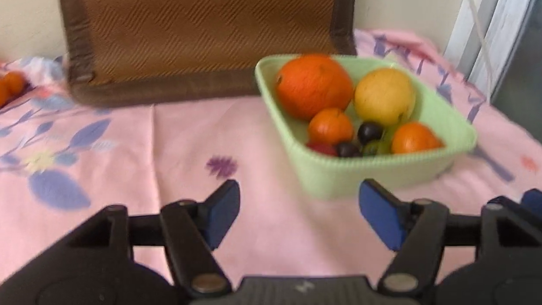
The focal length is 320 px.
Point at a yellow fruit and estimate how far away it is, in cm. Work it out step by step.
Location: (384, 97)
Endpoints: (355, 88), (414, 104)
Apparent size = sqrt((414 - 355)^2 + (104 - 88)^2) = 61 px
Physical size ≈ 5.9 cm
Depth = focal length * physical size / apparent size = 320 * 5.9 / 61 = 31.0 cm
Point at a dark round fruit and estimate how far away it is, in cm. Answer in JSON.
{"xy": [370, 130], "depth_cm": 28.6}
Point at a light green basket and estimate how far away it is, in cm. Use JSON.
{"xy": [324, 177], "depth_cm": 21.5}
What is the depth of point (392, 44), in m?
0.49
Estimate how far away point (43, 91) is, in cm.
29.4
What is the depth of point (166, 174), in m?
0.23
